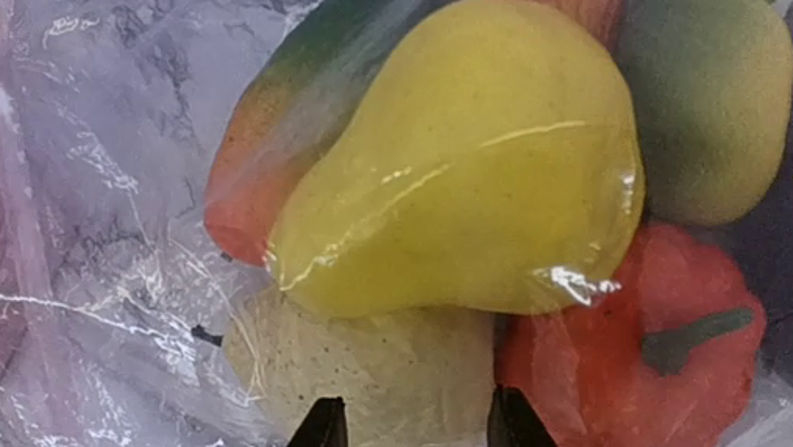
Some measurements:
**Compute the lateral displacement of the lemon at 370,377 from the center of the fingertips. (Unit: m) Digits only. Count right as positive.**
-0.010

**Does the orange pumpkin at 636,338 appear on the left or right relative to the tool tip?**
right

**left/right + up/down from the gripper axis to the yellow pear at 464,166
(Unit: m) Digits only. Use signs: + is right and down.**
0.008, -0.043

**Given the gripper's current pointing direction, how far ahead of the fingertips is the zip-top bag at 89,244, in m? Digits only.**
0.122

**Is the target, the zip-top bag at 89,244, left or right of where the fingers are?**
left

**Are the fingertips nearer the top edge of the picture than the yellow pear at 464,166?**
no

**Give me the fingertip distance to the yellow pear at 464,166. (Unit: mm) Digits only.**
48

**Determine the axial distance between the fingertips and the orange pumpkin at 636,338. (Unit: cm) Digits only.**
2.6

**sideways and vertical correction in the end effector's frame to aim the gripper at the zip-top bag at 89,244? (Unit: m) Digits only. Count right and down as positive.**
-0.155, 0.056

